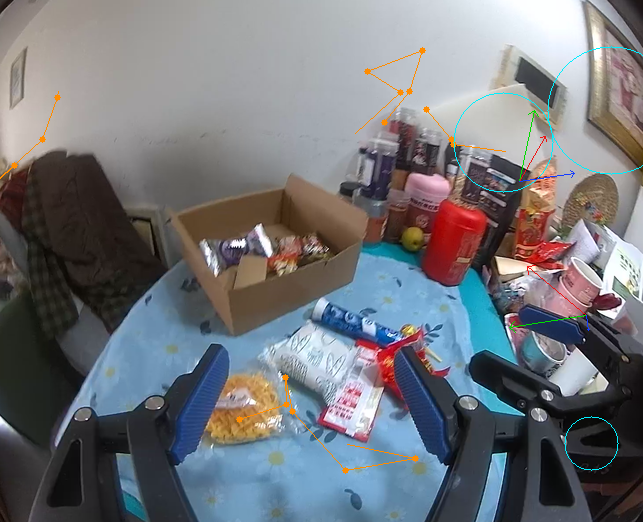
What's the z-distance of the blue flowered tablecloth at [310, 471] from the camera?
205 millimeters

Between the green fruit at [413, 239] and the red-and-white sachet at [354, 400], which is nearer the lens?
the red-and-white sachet

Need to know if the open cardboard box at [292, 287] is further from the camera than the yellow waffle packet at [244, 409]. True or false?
true

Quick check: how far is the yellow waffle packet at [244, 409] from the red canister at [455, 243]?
424 millimeters

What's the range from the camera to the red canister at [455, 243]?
445 millimeters

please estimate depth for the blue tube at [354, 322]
355 millimeters

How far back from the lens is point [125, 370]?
245 millimeters

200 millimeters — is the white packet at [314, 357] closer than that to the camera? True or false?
false

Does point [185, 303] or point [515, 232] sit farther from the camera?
point [515, 232]

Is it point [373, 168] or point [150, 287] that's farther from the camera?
point [150, 287]

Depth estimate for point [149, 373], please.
256 millimeters

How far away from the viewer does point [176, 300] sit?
367 millimeters

